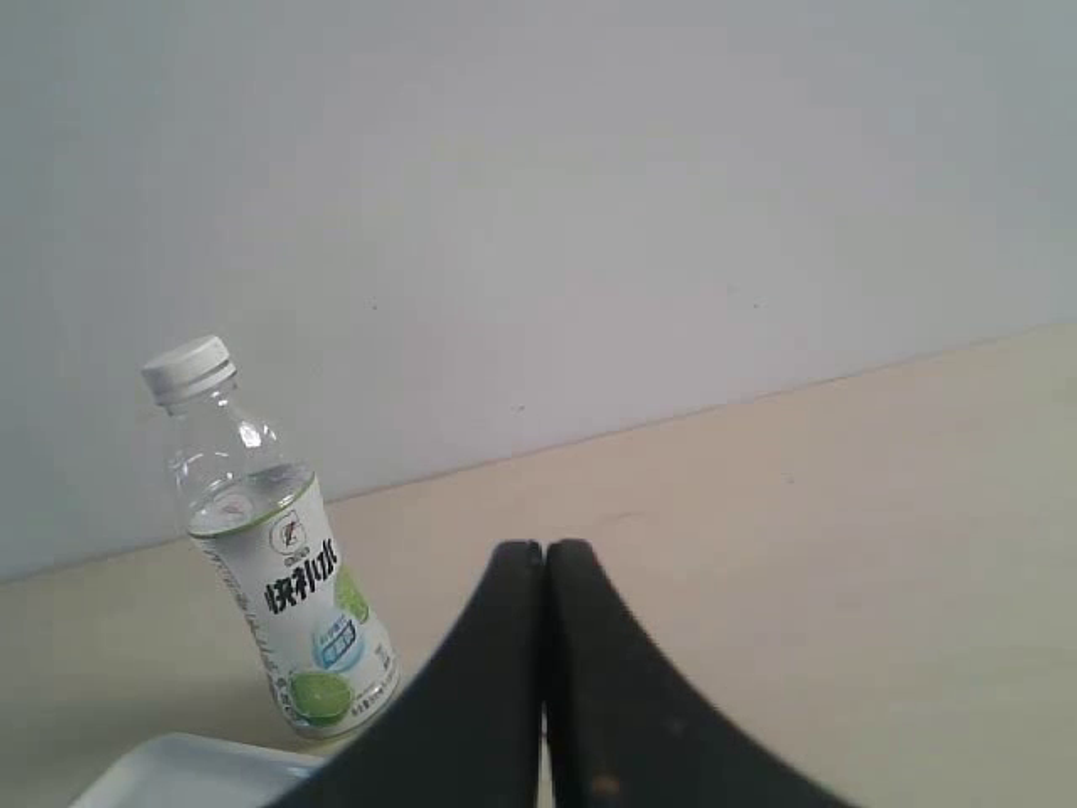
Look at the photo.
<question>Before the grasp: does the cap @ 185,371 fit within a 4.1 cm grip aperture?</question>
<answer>yep</answer>
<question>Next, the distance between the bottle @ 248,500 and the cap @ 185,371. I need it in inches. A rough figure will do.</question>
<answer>3 in</answer>
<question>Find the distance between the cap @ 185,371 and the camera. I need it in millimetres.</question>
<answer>419 mm</answer>
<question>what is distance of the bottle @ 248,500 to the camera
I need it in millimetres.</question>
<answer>432 mm</answer>
